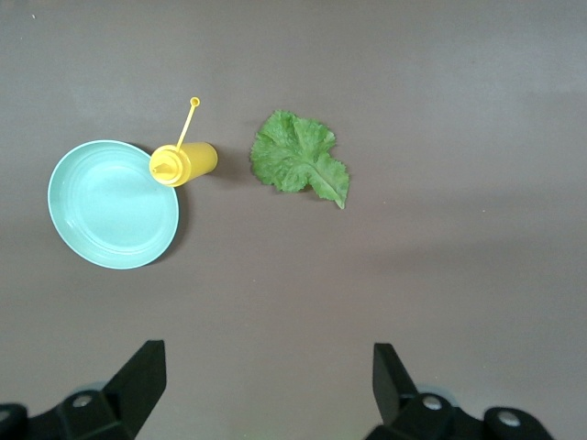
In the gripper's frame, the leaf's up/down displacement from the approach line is 108 mm up.
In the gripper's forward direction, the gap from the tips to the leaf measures 381 mm.
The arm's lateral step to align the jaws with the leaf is 9 mm to the right.
